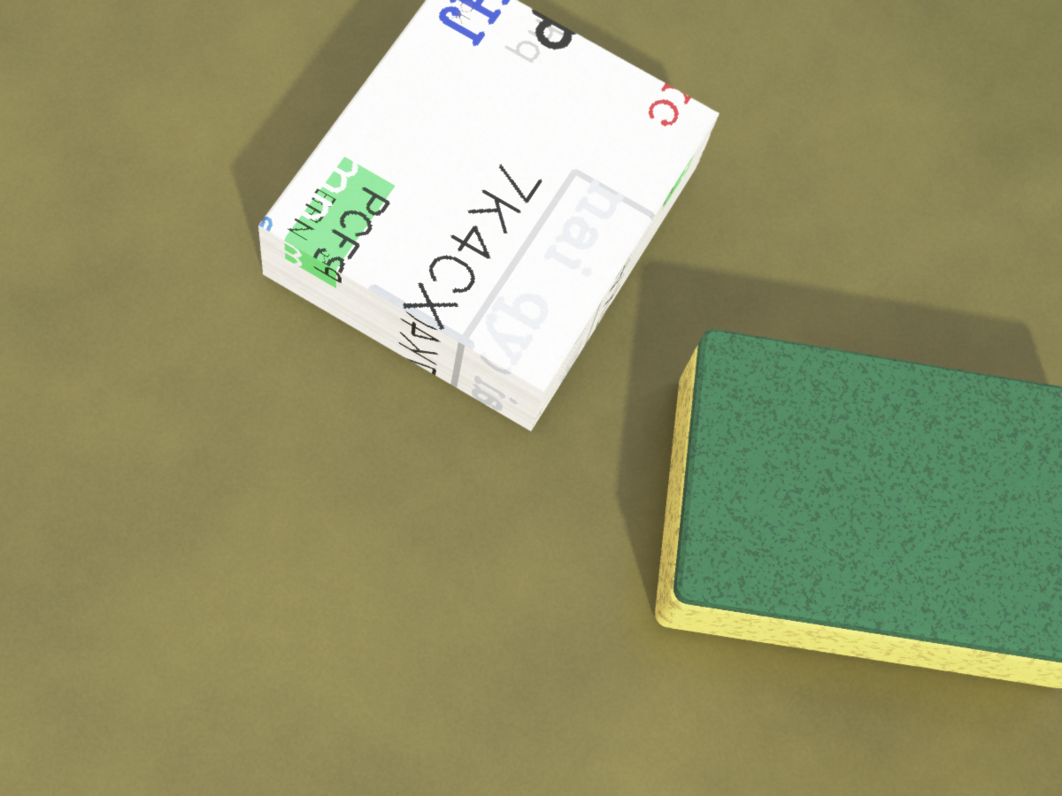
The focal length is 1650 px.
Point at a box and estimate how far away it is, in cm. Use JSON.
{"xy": [486, 197], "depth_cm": 37.5}
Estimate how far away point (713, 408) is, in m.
0.36
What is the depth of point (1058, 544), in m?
0.36
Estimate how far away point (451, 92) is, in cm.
38.3
